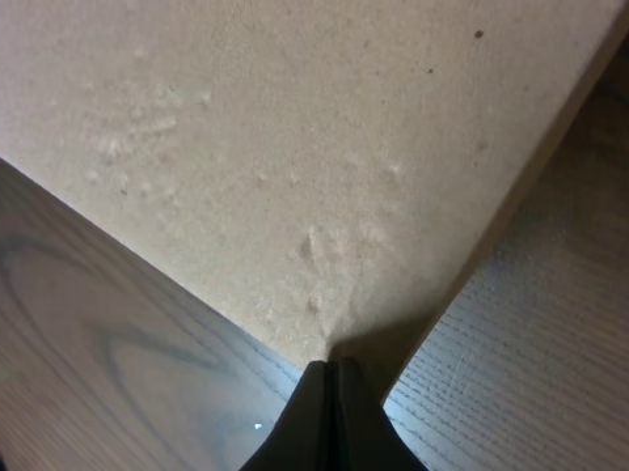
In this image, is the spot at (507, 49) over 0.1 m away from the camera? no
In this image, is the spot at (363, 448) over 0.08 m away from the camera? no
In this image, is the spot at (482, 272) over 0.1 m away from the camera? yes
